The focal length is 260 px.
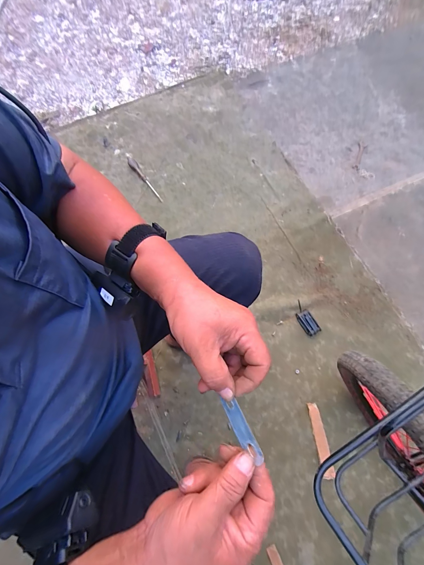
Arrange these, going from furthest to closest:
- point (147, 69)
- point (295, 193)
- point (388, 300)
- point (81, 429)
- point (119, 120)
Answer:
point (147, 69), point (119, 120), point (295, 193), point (388, 300), point (81, 429)

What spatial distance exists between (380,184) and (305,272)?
507mm

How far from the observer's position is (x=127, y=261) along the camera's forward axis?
0.284 meters

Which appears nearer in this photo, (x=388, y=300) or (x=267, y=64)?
(x=388, y=300)

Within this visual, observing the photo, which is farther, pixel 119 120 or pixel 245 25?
pixel 245 25

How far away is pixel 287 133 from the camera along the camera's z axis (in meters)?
1.169

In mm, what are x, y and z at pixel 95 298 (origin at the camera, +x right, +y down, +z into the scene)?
(-142, 22, 308)

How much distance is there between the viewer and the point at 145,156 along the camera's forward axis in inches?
43.71

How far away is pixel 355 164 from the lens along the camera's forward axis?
1142 millimetres

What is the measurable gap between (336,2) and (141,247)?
1.957 meters

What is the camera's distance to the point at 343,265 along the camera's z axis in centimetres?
96.0

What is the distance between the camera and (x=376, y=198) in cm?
107.0

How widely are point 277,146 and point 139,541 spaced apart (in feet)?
4.210

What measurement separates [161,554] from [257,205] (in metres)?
1.030

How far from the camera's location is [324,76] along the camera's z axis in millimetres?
1297

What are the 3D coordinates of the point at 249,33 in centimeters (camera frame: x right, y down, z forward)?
(18.8, -128.0, 147.1)

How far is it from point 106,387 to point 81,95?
4.842ft

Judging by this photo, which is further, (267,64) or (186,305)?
(267,64)

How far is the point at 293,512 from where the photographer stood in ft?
2.230

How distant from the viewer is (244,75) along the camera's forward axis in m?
1.337

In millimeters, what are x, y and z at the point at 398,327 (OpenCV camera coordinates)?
(634, 161, 896)

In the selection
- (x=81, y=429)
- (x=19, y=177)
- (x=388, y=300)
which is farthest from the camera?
(x=388, y=300)

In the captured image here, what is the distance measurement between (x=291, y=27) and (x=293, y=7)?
0.178 metres
